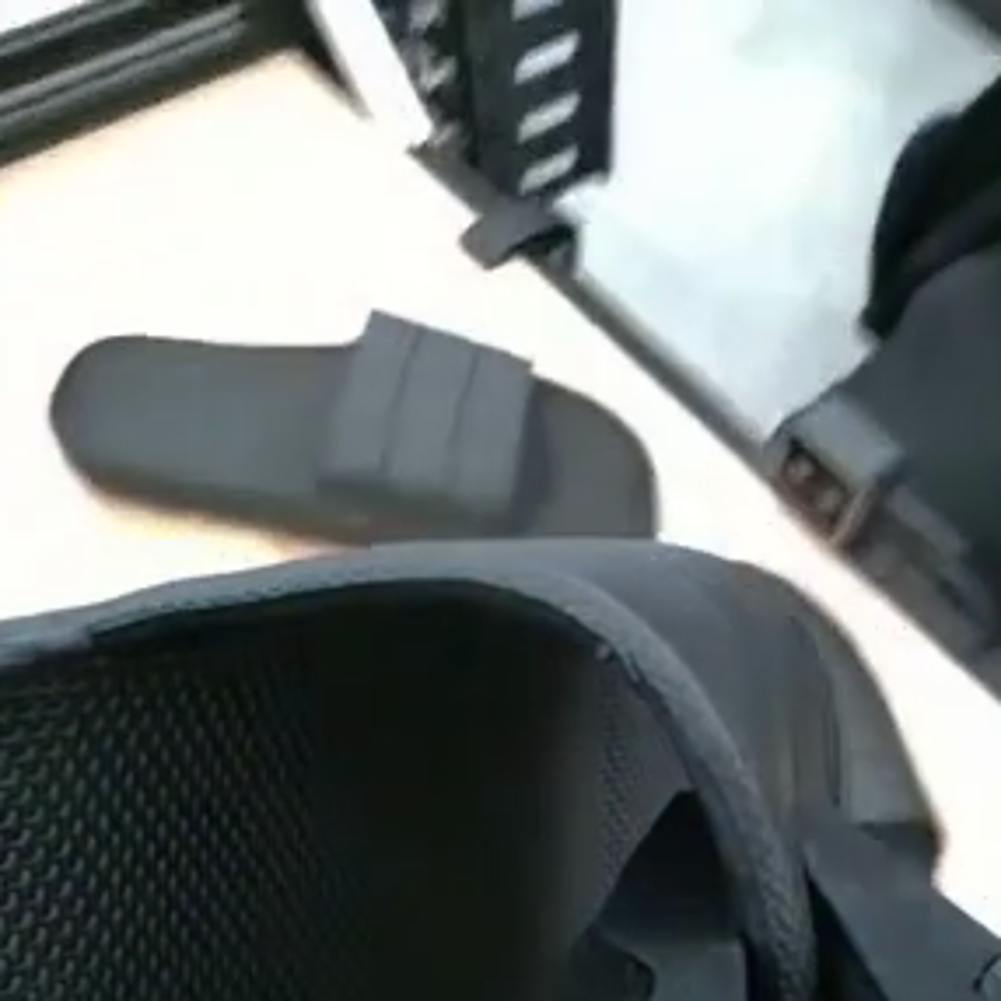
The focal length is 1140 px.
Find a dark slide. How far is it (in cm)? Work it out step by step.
Location: (390, 439)
Edge pixels: (61, 440), (617, 422)
Size in the image = √((617 − 61)² + (440 − 422)²) = 556 px
Actual size ≈ 23.5 cm
Distance = focal length × actual size / size in the image = 1140 × 23.5 / 556 = 48.2 cm
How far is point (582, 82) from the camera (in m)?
0.718
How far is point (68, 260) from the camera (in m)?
0.553
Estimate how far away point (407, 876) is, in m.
0.152
